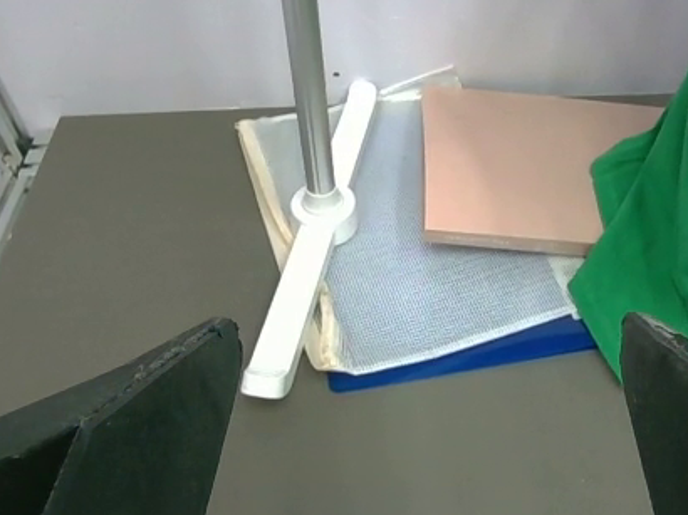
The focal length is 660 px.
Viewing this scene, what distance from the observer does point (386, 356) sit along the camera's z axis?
48.7 centimetres

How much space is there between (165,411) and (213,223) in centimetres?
49.8

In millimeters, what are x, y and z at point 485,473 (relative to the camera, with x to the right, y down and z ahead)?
(95, 144, 430)

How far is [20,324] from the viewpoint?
0.540m

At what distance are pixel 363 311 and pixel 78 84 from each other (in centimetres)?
39.8

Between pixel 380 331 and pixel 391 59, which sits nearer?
pixel 380 331

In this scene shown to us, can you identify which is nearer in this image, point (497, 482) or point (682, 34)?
point (497, 482)

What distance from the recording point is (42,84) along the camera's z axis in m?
0.695

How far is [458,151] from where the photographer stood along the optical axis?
588 millimetres

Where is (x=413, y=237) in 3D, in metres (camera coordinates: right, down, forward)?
(0.061, -0.018, 0.568)

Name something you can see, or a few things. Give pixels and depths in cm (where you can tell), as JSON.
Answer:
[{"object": "blue mat", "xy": [448, 363], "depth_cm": 48.4}, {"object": "white mesh sheet", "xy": [432, 287]}, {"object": "smooth tan board", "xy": [524, 170], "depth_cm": 57.5}]

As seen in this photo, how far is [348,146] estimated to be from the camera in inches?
24.78

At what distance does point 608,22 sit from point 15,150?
0.630 m

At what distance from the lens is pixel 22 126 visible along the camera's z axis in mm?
727

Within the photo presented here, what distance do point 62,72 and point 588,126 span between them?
1.735 ft

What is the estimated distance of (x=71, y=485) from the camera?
0.086 m

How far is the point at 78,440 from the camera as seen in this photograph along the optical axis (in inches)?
3.44

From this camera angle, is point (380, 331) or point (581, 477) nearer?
point (581, 477)
